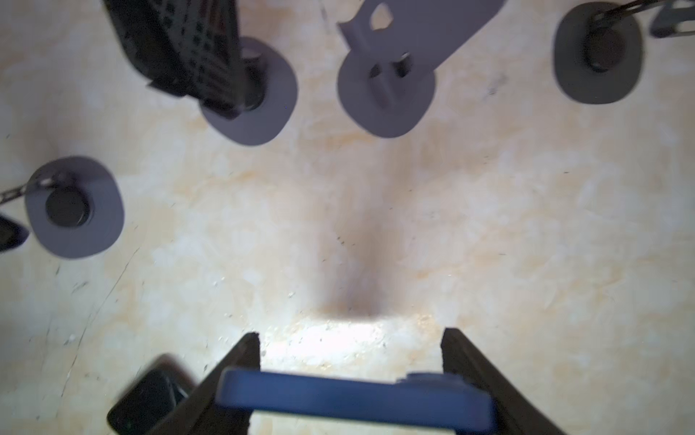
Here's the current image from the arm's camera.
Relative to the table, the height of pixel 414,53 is 74mm.
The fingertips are 127mm off the table.
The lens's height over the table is 219mm.
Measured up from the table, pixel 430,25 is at 86mm.
